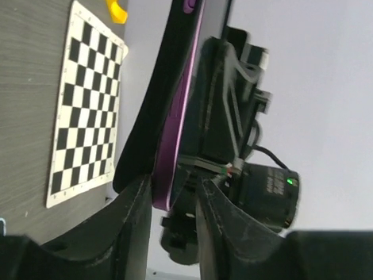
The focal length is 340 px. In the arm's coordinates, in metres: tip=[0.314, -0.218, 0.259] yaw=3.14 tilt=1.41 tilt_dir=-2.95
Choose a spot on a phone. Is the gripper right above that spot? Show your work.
Phone: pixel (178, 116)
Spot straight below the gripper: (168, 178)
Gap right in the image ≈ 0.010 m
Gap up in the image ≈ 0.027 m
Image right, in the arm's axes = (cos(yaw), sin(yaw)) = (cos(3.14), sin(3.14)) = (-1.000, 0.002)
Image up, in the arm's axes = (-sin(yaw), cos(yaw)) = (-0.002, -1.000)
Move = gap right × image right + gap up × image up = 0.010 × (-1.000, 0.002) + 0.027 × (-0.002, -1.000) = (-0.010, -0.027) m
Goal = tip + move = (0.314, -0.218) + (-0.010, -0.027) = (0.304, -0.245) m
Distance to move = √((-0.010)² + (-0.027)²) = 0.029 m
Lined up (within 0.02 m)? 0.029 ≥ 0.02, so no
